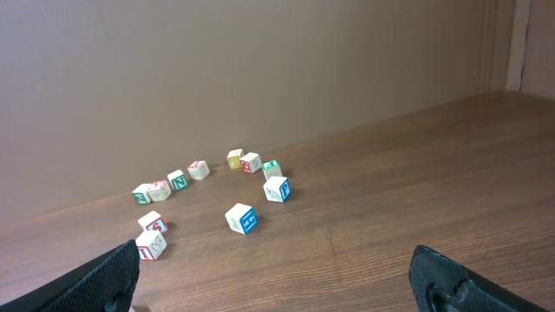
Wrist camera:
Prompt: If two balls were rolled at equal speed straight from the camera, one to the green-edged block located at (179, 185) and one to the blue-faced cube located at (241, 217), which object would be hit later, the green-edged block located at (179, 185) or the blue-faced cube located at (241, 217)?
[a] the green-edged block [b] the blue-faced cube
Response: [a]

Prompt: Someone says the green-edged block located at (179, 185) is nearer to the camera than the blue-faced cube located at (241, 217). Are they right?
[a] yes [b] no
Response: [b]

